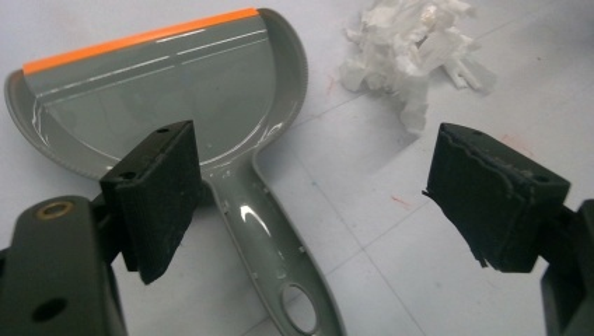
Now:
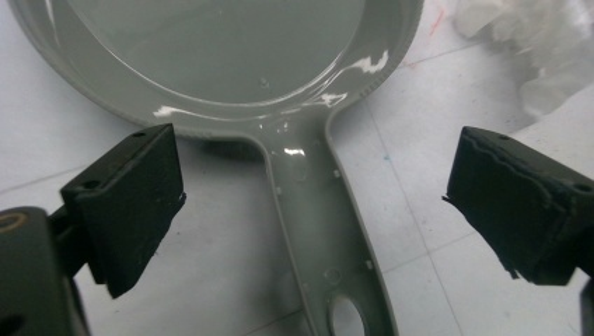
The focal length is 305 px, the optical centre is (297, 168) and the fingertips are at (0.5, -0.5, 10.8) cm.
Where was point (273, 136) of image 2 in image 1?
[220, 180]
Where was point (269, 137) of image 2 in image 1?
[218, 183]
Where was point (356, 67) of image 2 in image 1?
[277, 126]
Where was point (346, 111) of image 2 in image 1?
[273, 152]
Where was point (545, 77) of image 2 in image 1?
[410, 106]
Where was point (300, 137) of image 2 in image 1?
[238, 176]
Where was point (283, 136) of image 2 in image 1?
[227, 179]
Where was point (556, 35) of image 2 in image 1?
[404, 78]
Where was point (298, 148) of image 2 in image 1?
[239, 185]
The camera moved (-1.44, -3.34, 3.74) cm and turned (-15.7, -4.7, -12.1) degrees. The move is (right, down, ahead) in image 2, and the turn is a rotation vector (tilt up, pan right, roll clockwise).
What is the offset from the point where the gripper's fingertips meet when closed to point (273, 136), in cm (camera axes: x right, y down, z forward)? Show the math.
Same point in image 1: (220, 180)
Lens distortion: small
Without the rotation = (220, 180) rotated by (15.7, 4.7, 12.1) degrees = (252, 82)
Disparity in y = 82 - 136 = -54 px
Pixels from centre = 82 - 168 = -86 px
Depth = (focal length · move down - pixels from centre · move ahead) / disparity = (305 · (-3.34) - (-86) · 3.74) / (-54) = (-1018.7 - (-321.64)) / (-54) = -697.06 / (-54) = 12.9 cm
Right of the camera = (x - centre x) · depth / focal length = (273 - 297) · 12.9 / 305 = -1.0 cm
Down from the camera = (y - centre y) · depth / focal length = (136 - 168) · 12.9 / 305 = -1.4 cm
Offset = (right, down, depth) - fingertips = (-1.0, -1.4, 12.9) - (0.5, -0.5, 10.8) = (-1.5, -0.9, 2.1) cm
If I closed now, would that point be between the fingertips? no
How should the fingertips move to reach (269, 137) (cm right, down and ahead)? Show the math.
Same point in image 1: (218, 183)
Lens distortion: small
Without the rotation = (218, 183) rotated by (15.7, 4.7, 12.1) degrees = (250, 85)
Disparity in y = 85 - 137 = -52 px
Pixels from centre = 85 - 168 = -83 px
Depth = (focal length · move down - pixels from centre · move ahead) / disparity = (305 · (-3.34) - (-83) · 3.74) / (-52) = (-1018.7 - (-310.42)) / (-52) = -708.28 / (-52) = 13.6 cm
Right of the camera = (x - centre x) · depth / focal length = (269 - 297) · 13.6 / 305 = -1.2 cm
Down from the camera = (y - centre y) · depth / focal length = (137 - 168) · 13.6 / 305 = -1.4 cm
Offset = (right, down, depth) - fingertips = (-1.2, -1.4, 13.6) - (0.5, -0.5, 10.8) = (-1.7, -0.9, 2.8) cm
If I closed now, would that point be between the fingertips? no
